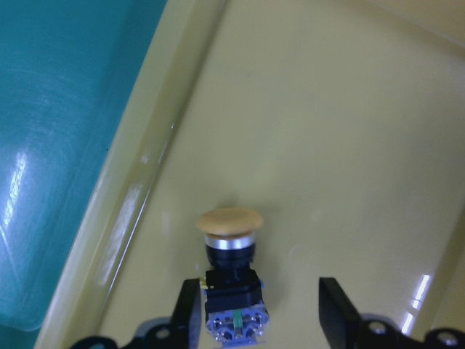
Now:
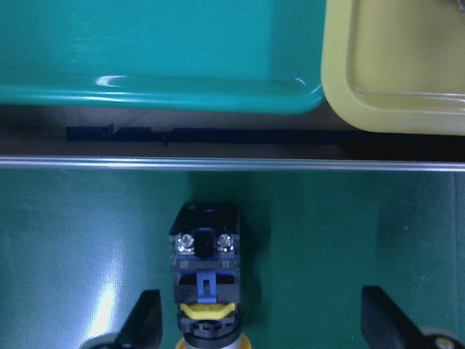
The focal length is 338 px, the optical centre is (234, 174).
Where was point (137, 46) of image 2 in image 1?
out of view
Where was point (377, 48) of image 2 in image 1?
[123, 331]
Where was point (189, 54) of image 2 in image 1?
out of view
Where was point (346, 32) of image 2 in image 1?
[65, 333]
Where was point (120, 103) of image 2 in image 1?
out of view
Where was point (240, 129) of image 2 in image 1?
out of view
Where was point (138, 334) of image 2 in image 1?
on the gripper
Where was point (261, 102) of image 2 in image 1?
out of view
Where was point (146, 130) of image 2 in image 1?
out of view
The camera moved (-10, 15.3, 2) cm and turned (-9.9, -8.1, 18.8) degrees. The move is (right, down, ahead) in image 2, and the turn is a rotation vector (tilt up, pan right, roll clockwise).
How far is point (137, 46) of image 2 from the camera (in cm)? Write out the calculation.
Match in image 1: out of view, so can't triangulate
Depth ≈ 21.7 cm
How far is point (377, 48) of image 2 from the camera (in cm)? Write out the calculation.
Match in image 1: (123, 331)
Lens distortion: small
With the camera's turn undone = (123, 331) rotated by (9.9, 8.1, -18.8) degrees = (220, 280)
Shift in y = 280 - 48 = 232 px
Pixels from centre = 280 - 174 = 106 px
Depth = (focal length × move down - pixels from centre × move ahead) / shift = (338 × 15.3 - 106 × 2) / 232 = (5171.4 - 212) / 232 = 4959.4 / 232 = 21.4 cm
